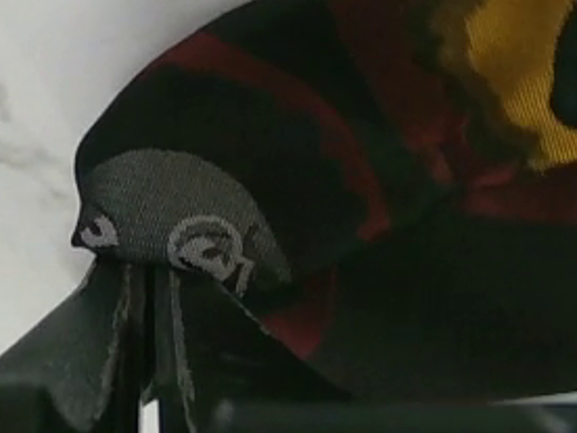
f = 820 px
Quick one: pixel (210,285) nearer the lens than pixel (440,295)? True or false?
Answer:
True
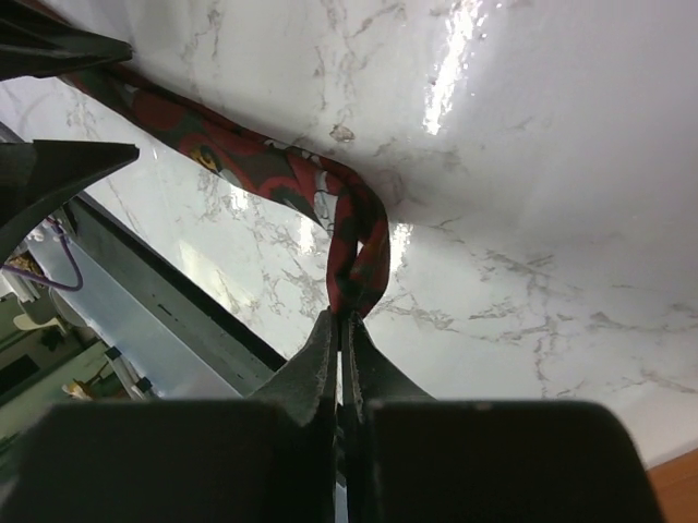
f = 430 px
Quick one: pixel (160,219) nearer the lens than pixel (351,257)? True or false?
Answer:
False
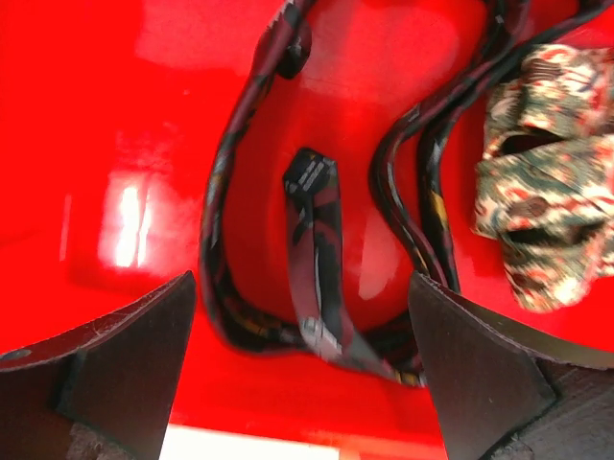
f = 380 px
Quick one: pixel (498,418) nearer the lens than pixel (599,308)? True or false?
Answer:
True
